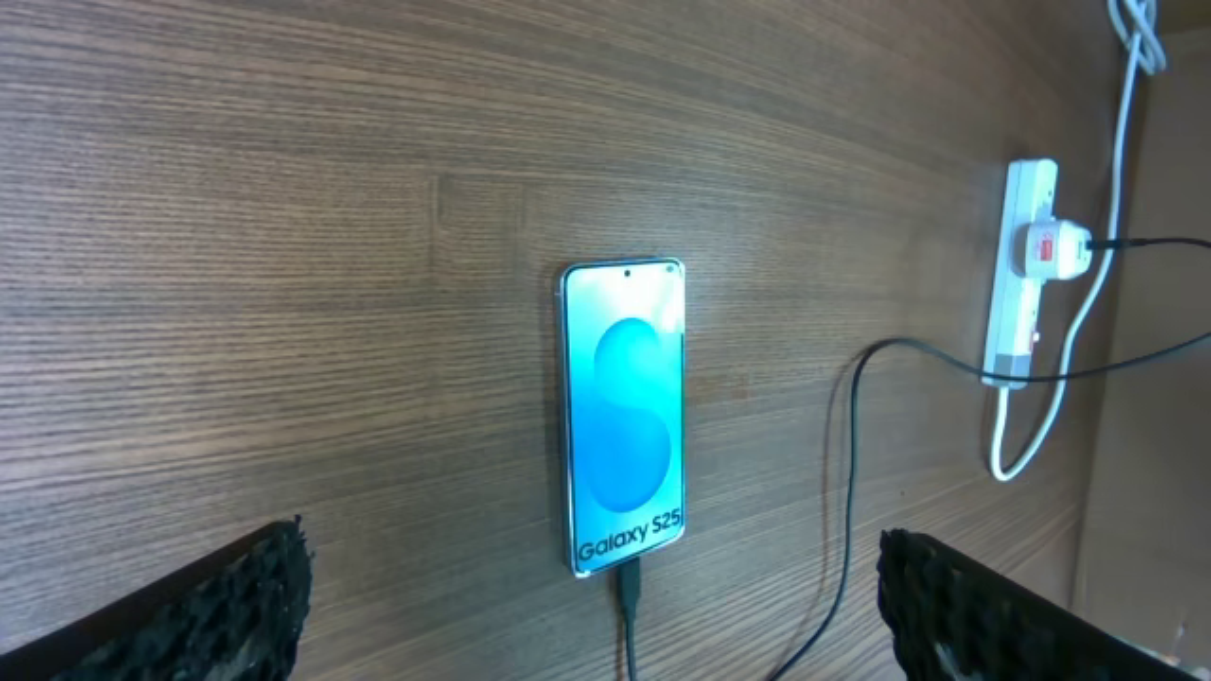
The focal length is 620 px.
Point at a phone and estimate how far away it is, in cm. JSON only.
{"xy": [619, 299], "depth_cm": 27.6}
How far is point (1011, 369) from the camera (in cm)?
55.5
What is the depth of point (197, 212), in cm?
18.5
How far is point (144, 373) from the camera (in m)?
0.18
